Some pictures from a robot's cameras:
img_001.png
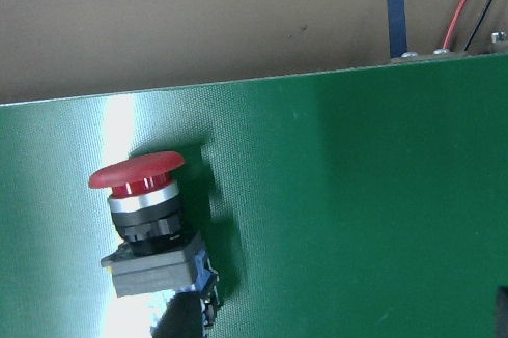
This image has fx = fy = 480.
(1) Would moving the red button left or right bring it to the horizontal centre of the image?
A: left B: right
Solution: B
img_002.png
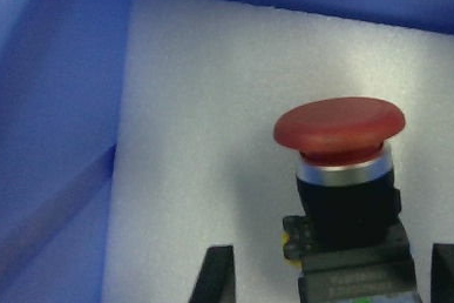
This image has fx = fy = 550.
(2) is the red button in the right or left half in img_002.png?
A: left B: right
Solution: B
